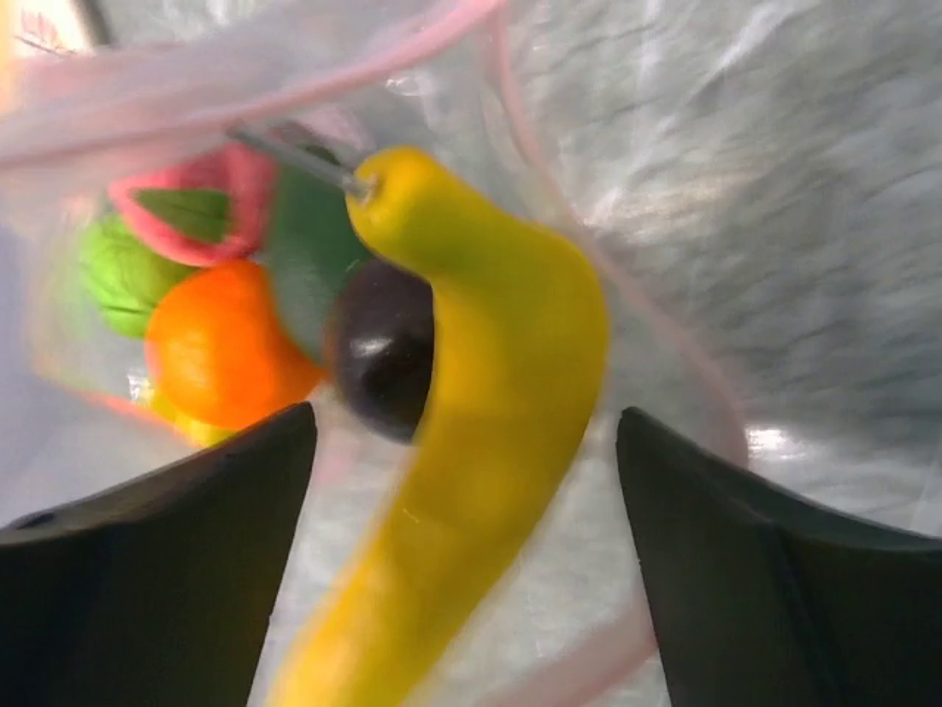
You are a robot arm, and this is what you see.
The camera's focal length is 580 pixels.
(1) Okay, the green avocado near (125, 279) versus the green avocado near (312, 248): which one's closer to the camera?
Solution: The green avocado near (312, 248), I think.
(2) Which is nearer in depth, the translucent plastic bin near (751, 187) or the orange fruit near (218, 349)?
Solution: The translucent plastic bin is closer to the camera.
